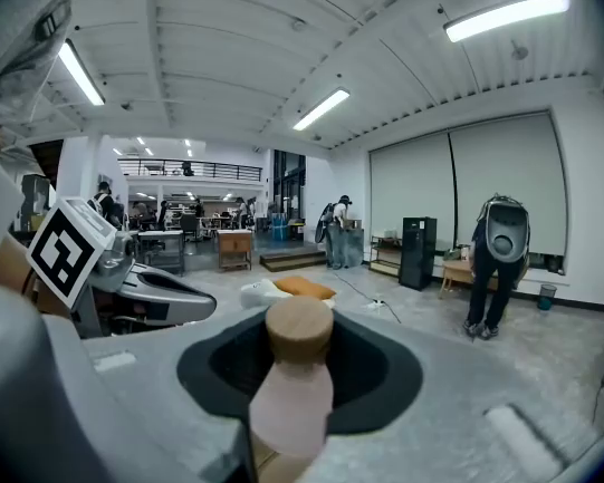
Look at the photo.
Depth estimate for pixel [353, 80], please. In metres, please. The camera is 1.673 m from pixel [353, 80].
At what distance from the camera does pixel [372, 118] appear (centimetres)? About 261.5 cm from the camera.
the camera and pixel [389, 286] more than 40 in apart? yes
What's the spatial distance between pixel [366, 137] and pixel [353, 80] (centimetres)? Approximately 173.1 cm.
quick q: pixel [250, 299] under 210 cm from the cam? yes
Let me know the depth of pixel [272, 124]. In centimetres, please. Somewhere near 286.7 cm.
